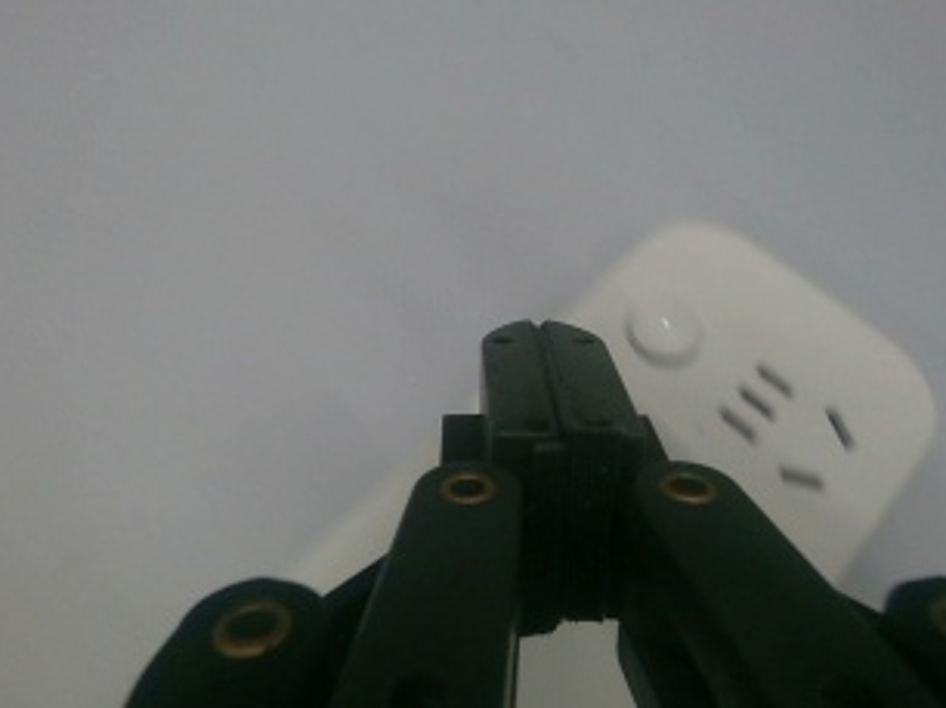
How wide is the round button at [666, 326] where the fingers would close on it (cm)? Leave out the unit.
1.5
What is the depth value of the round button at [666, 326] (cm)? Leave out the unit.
13.3
